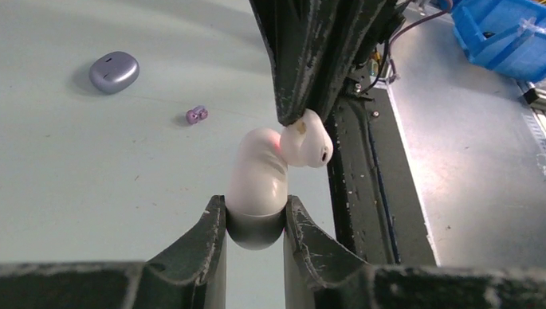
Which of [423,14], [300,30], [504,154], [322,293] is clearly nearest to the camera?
[322,293]

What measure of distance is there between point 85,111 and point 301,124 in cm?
36.2

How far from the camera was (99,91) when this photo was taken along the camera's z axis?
0.426 m

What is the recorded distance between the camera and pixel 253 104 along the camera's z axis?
50.1 centimetres

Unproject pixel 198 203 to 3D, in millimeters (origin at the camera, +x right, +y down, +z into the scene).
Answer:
(-85, 56, 389)

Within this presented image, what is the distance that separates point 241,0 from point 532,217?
0.621m

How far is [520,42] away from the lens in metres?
0.721

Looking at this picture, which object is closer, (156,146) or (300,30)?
(300,30)

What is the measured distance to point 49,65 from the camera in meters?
0.422

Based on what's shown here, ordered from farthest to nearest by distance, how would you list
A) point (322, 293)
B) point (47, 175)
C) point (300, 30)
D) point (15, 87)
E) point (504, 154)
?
point (504, 154) → point (15, 87) → point (47, 175) → point (300, 30) → point (322, 293)

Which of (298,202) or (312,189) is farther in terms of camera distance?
(312,189)

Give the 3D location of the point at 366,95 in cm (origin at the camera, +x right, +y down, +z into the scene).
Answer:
(15.8, -10.1, 58.8)

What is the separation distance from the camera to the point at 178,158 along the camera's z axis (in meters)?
0.412

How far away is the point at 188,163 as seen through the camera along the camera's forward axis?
0.412 meters

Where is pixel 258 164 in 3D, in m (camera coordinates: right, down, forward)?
(-0.006, 0.004, 0.134)

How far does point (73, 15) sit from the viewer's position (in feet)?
1.574

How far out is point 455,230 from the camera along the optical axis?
19.42 inches

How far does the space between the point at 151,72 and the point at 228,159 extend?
6.56 inches

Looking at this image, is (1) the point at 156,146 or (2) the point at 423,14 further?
(2) the point at 423,14

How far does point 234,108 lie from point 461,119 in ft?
1.448

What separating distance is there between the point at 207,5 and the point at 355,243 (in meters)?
0.458

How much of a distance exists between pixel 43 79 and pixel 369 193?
0.443m

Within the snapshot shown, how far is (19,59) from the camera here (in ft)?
1.355
